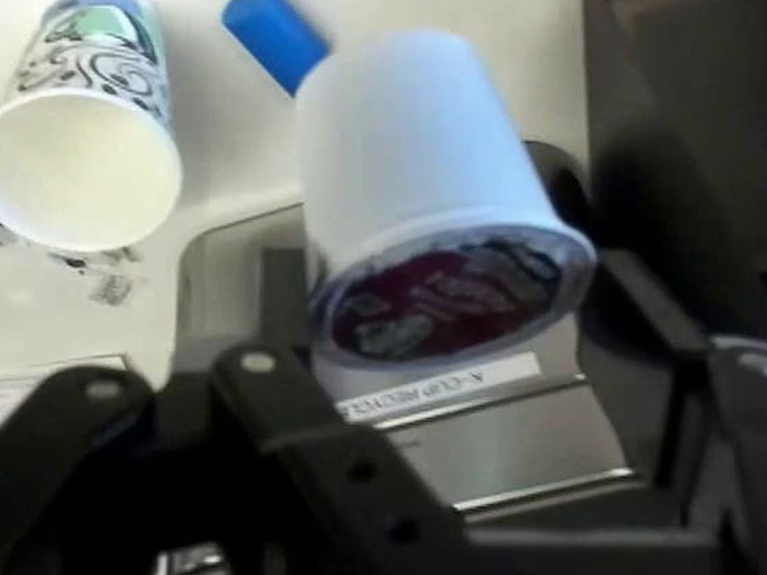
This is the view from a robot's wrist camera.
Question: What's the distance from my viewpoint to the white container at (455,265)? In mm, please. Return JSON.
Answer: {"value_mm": 148}

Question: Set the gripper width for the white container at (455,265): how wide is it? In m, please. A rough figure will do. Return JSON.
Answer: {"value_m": 0.04}

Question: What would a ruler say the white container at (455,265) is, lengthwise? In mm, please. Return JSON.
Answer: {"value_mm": 56}

